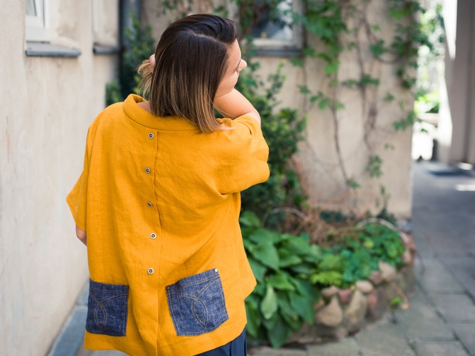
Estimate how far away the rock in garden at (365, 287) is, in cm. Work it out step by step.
Edges: (355, 286), (373, 286)
True size: about 12.4 cm
Apparent size = 373 - 355 = 18 px
Focal length: about 600 px
Distance from the camera = focal length * true size / apparent size = 600 * 12.4 / 18 = 413.3 cm
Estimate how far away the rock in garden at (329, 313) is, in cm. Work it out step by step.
Edges: (334, 295), (334, 326)
True size: about 21.0 cm
Apparent size = 326 - 295 = 31 px
Distance from the camera = focal length * true size / apparent size = 600 * 21.0 / 31 = 406.5 cm
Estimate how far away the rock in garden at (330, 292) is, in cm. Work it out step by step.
Edges: (321, 294), (338, 288)
True size: about 12.2 cm
Apparent size = sqrt((338 - 321)^2 + (294 - 288)^2) = 18 px
Distance from the camera = focal length * true size / apparent size = 600 * 12.2 / 18 = 406.7 cm
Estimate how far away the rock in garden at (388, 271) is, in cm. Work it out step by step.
Edges: (387, 262), (387, 281)
True size: about 13.6 cm
Apparent size = 281 - 262 = 19 px
Distance from the camera = focal length * true size / apparent size = 600 * 13.6 / 19 = 429.5 cm
